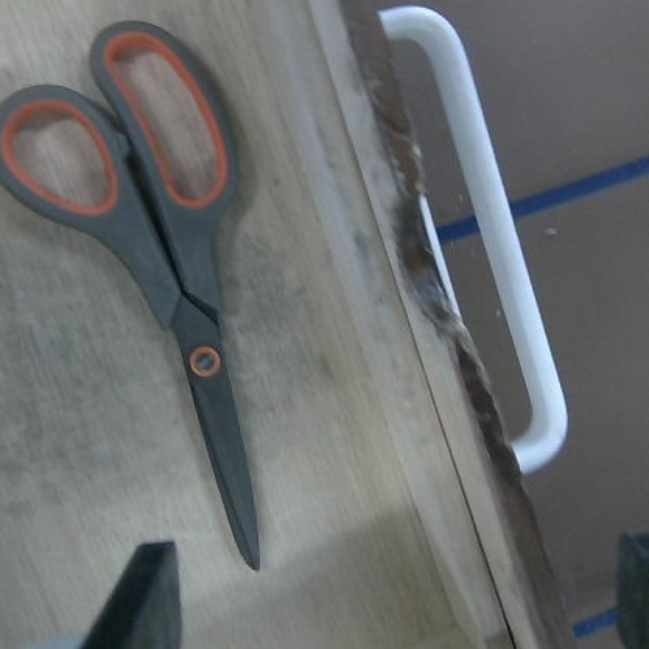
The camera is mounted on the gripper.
the scissors at (157, 223) offset from gripper (L/R) ... Left 7.7 centimeters.
Tool tip up/down in camera frame to the scissors at (157, 223) ... Up.
the scissors at (157, 223) distance to camera ... 25.5 centimeters.
